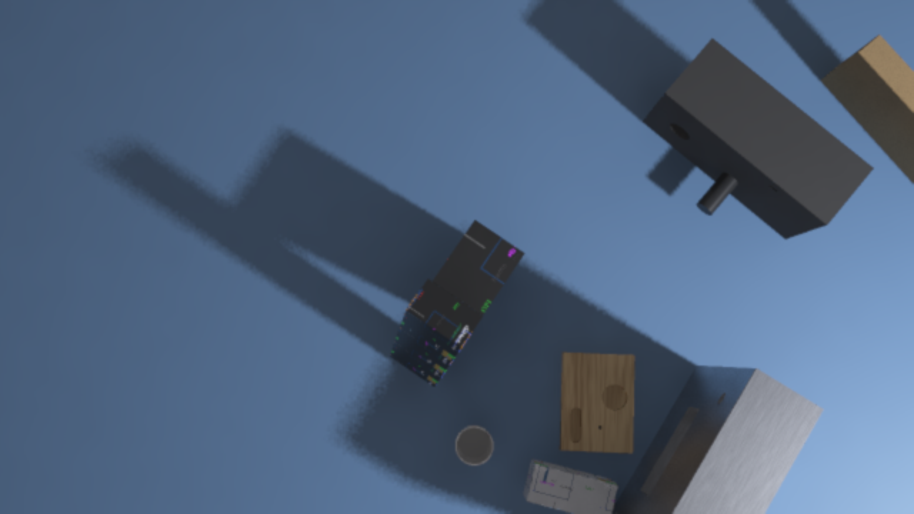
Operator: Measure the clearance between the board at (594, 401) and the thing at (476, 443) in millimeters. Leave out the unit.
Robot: 75
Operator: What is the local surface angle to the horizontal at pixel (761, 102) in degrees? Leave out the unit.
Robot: 0
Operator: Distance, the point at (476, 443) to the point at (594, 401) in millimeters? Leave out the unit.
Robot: 138
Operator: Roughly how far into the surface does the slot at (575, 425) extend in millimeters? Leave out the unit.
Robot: 8
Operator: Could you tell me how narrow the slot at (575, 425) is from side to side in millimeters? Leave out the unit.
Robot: 11
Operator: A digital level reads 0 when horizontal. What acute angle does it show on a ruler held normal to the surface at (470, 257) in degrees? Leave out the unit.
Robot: 90
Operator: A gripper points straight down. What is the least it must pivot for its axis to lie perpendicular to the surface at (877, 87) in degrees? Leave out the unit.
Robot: 90
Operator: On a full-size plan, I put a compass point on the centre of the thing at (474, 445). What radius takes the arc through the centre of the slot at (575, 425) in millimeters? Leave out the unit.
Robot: 113
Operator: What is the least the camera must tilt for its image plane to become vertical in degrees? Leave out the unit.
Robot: 84
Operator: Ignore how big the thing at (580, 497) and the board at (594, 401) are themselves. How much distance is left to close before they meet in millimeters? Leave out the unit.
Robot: 17
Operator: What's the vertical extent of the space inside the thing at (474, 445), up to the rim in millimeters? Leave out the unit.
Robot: 38
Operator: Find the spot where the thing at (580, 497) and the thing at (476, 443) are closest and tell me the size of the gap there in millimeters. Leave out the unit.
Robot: 46
